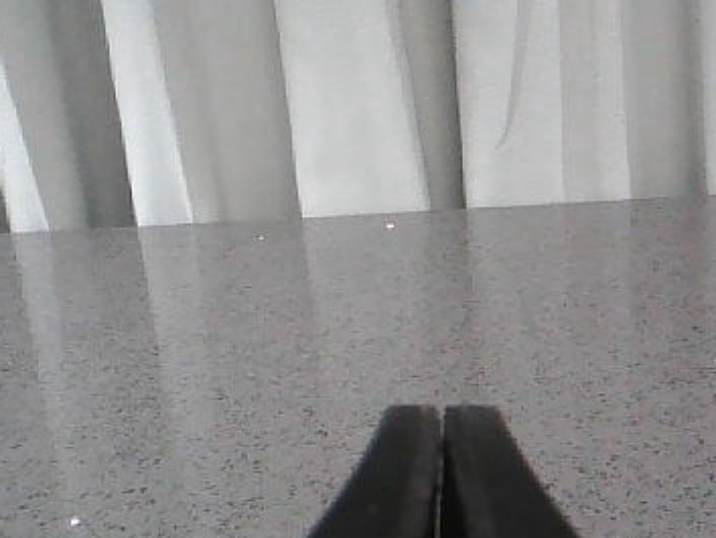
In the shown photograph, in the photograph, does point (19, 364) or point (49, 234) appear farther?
point (49, 234)

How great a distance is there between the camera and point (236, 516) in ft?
1.278

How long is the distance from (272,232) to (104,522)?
0.388 m

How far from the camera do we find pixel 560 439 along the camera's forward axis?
0.413 m

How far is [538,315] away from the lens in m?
0.546

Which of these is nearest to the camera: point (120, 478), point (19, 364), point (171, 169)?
point (120, 478)

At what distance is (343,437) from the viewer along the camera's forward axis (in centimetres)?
43.9

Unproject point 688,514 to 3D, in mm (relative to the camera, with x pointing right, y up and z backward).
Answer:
(117, -87, -350)

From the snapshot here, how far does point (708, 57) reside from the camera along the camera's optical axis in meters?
0.713

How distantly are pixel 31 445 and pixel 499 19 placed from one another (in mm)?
440

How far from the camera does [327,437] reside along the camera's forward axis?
1.448ft

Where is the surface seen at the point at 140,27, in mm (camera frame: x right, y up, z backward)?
(-165, 185, -776)

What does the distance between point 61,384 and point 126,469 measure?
113 millimetres

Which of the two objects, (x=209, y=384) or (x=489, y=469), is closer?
(x=489, y=469)

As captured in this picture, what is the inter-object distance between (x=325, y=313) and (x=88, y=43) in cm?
36.3

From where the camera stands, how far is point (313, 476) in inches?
16.16

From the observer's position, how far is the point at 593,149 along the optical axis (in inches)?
29.43

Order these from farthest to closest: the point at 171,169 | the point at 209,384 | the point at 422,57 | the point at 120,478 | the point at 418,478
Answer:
the point at 171,169
the point at 422,57
the point at 209,384
the point at 120,478
the point at 418,478

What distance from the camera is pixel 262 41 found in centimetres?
78.4

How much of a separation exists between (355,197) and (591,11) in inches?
9.07

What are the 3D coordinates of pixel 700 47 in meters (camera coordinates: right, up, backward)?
(0.253, 0.163, -0.717)

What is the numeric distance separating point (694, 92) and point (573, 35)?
0.355ft
